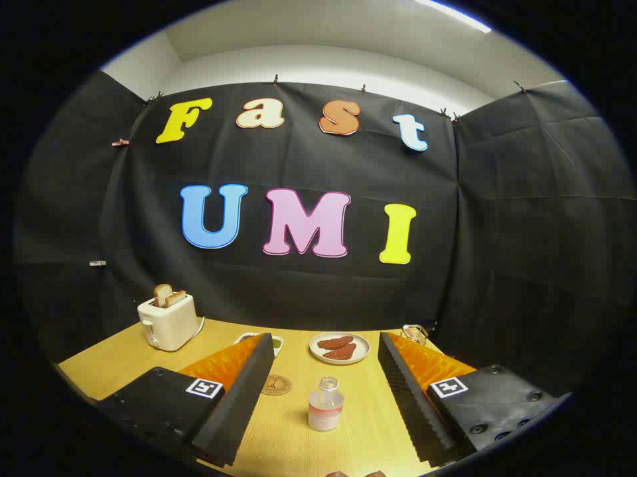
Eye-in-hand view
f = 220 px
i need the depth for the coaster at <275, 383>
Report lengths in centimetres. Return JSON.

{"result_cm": 40.9}

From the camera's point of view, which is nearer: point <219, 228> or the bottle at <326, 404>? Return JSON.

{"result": "bottle at <326, 404>"}

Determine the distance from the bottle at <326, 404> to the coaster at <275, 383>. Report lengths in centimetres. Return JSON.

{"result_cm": 23.5}

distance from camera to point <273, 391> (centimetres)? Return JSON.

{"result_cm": 37.5}

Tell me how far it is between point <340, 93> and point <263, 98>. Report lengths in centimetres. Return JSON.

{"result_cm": 40.9}

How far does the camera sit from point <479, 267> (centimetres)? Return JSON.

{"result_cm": 80.7}

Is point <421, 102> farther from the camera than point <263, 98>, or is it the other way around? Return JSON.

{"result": "point <421, 102>"}

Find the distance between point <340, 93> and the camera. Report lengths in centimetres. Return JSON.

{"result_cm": 91.7}

